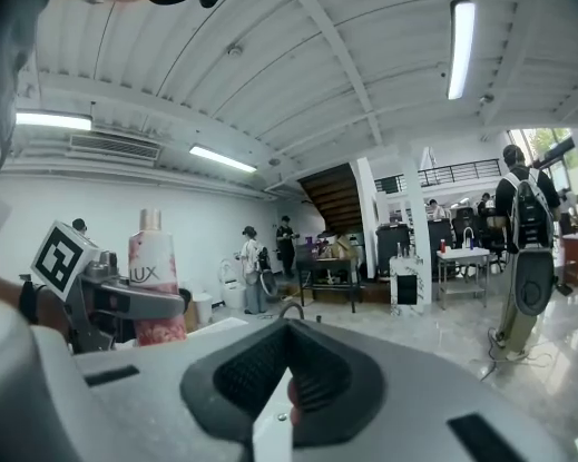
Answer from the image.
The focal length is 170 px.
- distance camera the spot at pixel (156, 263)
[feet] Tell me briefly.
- The depth is 0.6ft.
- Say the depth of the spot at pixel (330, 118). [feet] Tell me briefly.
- 7.2ft from the camera.
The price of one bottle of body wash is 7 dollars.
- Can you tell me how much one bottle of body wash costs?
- 7 dollars.
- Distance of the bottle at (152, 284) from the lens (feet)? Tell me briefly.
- I'd estimate 0.5ft.
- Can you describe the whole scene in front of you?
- I see a bright indoor workspace with white walls, a white beamed ceiling, strip lights and a shiny pale floor. Several people are standing or sitting around the room, and some of them wear equipment on their backs. There are tables, dark chairs and a brown staircase in the background, with gripper parts close to the camera.
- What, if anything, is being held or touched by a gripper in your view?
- A pink and white LUX bottle.
